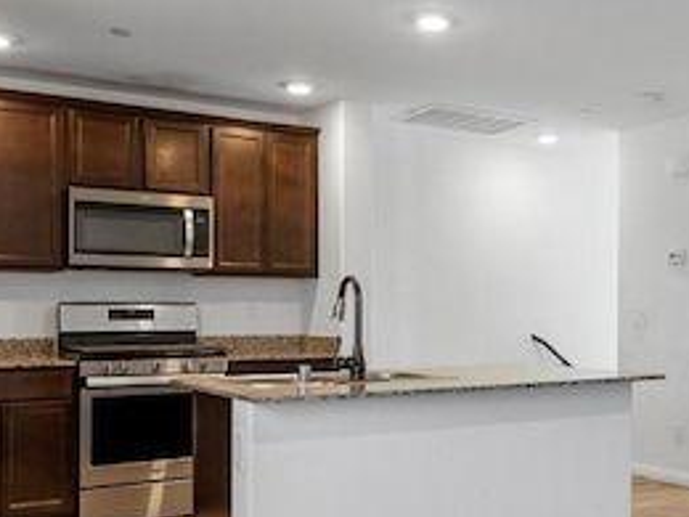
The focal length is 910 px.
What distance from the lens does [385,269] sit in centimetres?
646

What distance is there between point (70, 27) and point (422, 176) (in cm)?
271

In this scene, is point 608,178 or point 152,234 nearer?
point 152,234

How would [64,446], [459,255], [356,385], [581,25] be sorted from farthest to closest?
[459,255] > [64,446] > [581,25] > [356,385]

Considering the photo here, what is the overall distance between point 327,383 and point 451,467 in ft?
1.87

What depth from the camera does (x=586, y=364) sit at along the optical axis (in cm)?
724

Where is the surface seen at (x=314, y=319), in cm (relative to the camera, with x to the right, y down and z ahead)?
(-17, 41, 622)

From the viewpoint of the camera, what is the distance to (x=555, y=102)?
18.4 ft

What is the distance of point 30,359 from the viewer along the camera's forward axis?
559 centimetres

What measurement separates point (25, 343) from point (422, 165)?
9.15ft

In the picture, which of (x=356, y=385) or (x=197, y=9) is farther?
(x=197, y=9)

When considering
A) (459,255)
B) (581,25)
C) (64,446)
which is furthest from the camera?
(459,255)

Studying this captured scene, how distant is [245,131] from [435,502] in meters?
3.24

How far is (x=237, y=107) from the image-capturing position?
20.3 feet

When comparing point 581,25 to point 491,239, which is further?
point 491,239

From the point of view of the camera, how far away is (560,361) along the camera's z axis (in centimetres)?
701

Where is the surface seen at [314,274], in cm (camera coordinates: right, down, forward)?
(-17, 11, 614)

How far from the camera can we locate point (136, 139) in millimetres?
5676

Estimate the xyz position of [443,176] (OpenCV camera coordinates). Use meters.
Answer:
(0.75, -0.60, 6.73)

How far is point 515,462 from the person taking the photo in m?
3.55

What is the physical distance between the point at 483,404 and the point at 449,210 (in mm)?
3373

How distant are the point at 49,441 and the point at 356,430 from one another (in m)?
2.44

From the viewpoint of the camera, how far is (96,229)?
552 centimetres
